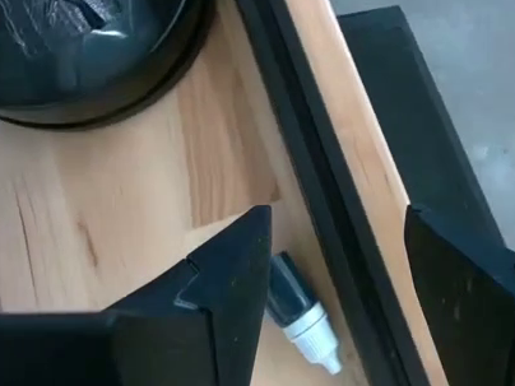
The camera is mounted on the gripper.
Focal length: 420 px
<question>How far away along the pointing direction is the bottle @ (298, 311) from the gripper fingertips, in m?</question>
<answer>0.031</answer>
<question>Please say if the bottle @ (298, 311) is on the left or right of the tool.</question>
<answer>left</answer>
